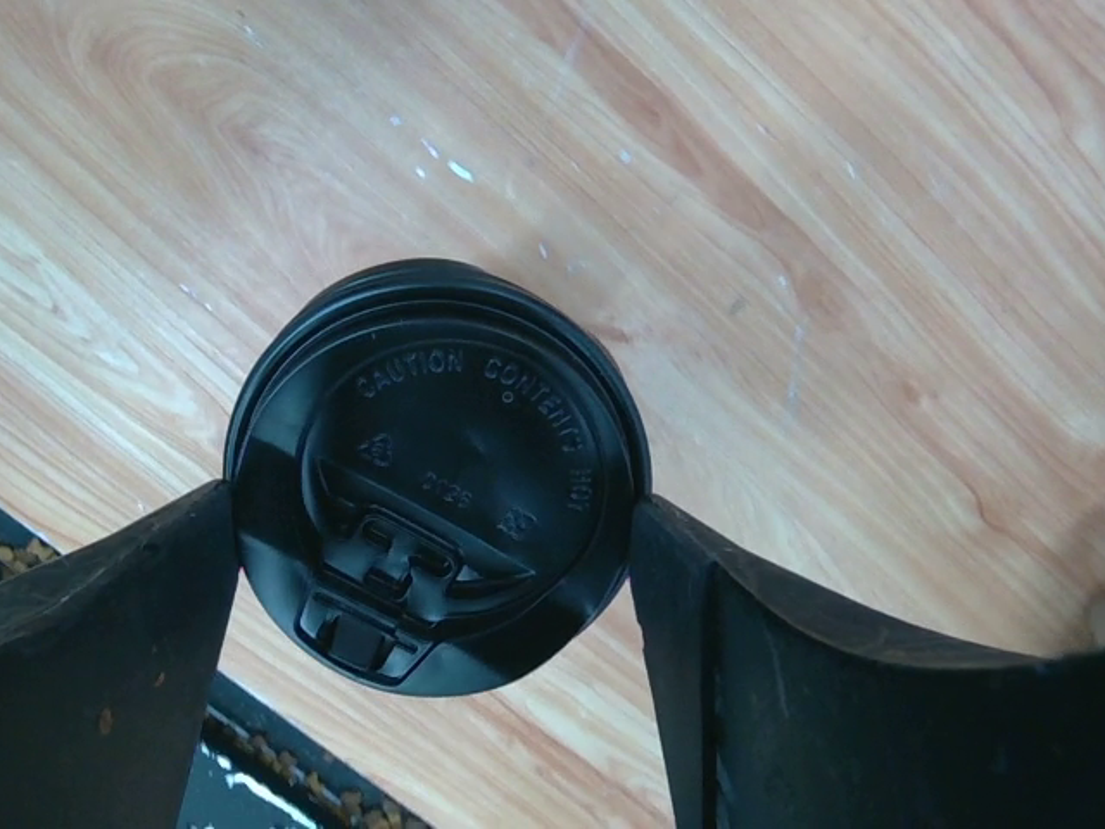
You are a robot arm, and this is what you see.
> how wide the black lid is? I need it in cm.
8.2 cm
> Tell me the distance from the viewpoint to the black lid. I need it in cm.
13.8 cm
